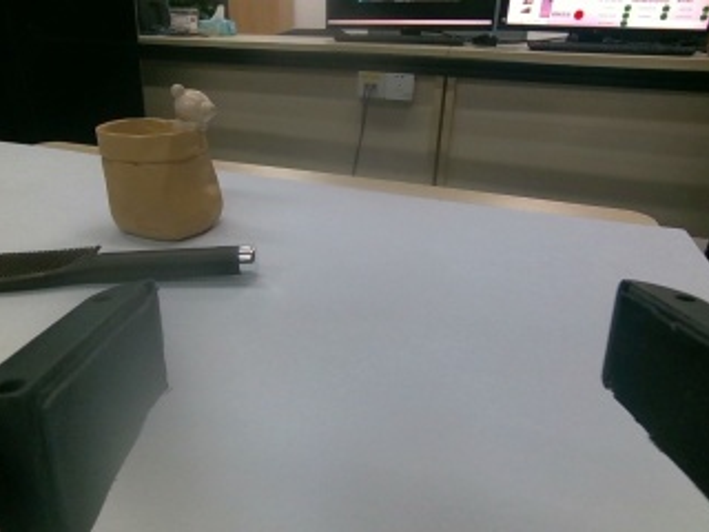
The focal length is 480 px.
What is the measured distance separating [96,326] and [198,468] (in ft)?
0.419

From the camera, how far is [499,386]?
0.734ft

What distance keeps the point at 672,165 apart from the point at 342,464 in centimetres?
150.6

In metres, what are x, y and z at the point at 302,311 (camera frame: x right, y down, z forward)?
(-0.030, 0.026, 0.275)

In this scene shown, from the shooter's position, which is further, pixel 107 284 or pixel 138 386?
pixel 107 284

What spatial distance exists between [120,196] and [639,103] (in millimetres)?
1404

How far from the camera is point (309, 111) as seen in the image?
62.47 inches

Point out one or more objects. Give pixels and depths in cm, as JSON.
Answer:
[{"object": "pot", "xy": [160, 176], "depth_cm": 33.1}]

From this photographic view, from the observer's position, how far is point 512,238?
367 mm

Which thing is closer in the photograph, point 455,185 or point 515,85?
point 515,85

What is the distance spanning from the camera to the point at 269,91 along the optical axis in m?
1.597

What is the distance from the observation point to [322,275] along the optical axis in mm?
312

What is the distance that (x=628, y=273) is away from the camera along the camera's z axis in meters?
0.320

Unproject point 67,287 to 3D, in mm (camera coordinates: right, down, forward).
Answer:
(-177, 13, 291)

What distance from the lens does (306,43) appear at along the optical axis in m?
1.483

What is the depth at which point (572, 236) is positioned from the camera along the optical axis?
374mm

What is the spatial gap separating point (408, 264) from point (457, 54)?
46.29 inches

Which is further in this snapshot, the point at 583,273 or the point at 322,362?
the point at 583,273
